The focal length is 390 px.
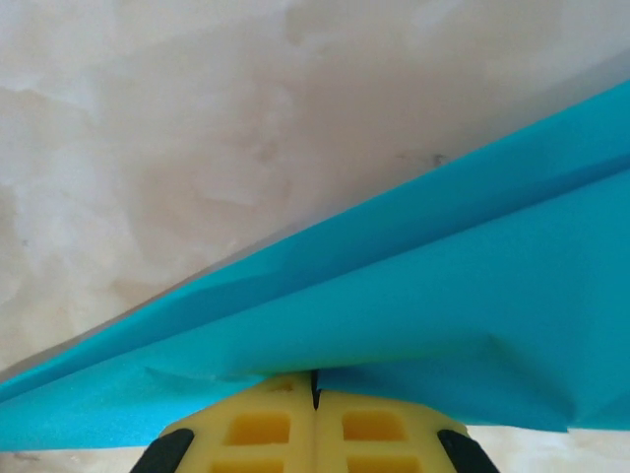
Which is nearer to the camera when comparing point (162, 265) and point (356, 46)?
point (356, 46)

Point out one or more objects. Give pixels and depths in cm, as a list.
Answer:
- plane (413,296): 7.0 cm

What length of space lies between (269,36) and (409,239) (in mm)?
45

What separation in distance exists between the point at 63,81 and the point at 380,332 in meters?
0.082

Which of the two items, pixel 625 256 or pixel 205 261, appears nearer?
pixel 625 256

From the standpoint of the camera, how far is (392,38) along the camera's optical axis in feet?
0.216

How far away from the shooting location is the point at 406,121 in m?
0.070

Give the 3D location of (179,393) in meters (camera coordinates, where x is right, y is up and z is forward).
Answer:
(-0.032, -0.036, 0.092)

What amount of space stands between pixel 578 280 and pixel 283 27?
0.067 metres

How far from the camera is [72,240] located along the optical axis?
0.308ft

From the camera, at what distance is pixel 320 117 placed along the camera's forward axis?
2.86 inches

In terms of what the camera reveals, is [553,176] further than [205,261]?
No

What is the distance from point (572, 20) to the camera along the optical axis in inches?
2.37

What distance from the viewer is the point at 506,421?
0.081 m

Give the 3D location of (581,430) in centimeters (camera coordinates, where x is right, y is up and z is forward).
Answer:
(6.1, -4.3, 8.8)

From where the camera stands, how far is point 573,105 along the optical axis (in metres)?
0.063

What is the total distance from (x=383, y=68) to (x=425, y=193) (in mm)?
23

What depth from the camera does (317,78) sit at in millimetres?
70
